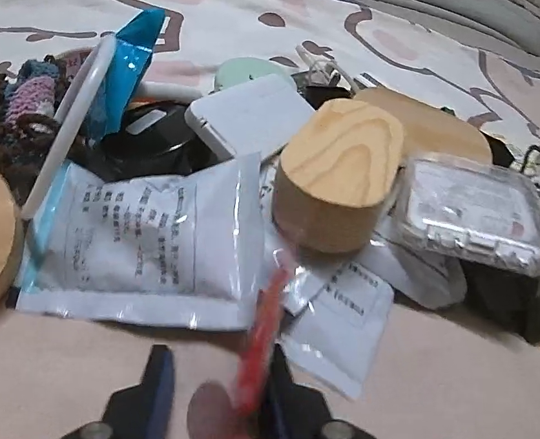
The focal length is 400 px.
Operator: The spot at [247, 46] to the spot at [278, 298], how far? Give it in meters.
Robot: Roughly 0.238 m
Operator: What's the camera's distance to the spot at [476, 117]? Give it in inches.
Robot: Roughly 12.0 in
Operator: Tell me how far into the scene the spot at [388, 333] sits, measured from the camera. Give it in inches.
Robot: Roughly 5.7 in
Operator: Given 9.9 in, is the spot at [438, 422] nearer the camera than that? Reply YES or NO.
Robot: YES
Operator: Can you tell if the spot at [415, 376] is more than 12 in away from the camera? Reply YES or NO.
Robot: NO
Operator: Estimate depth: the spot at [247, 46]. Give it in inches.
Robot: Roughly 11.8 in
